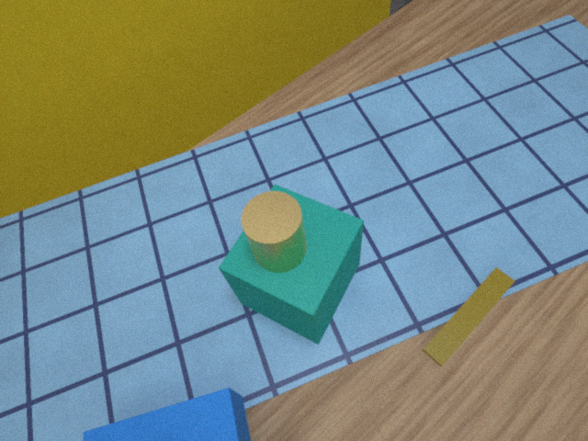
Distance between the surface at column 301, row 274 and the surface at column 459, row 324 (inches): 5.3 inches
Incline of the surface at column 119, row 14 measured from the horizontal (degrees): 90 deg
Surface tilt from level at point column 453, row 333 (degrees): 0 deg
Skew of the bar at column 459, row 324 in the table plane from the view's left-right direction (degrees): 43 deg
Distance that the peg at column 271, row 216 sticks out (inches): 1.6 inches
